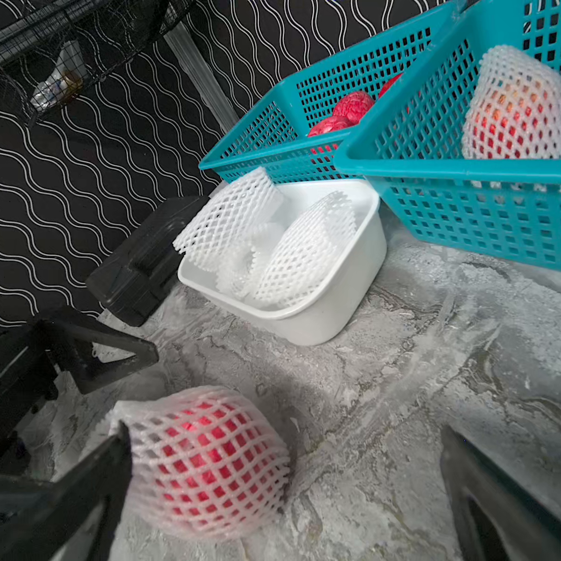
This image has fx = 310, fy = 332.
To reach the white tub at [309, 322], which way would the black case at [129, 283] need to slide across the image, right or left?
Right

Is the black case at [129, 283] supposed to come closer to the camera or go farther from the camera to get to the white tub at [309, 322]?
Closer

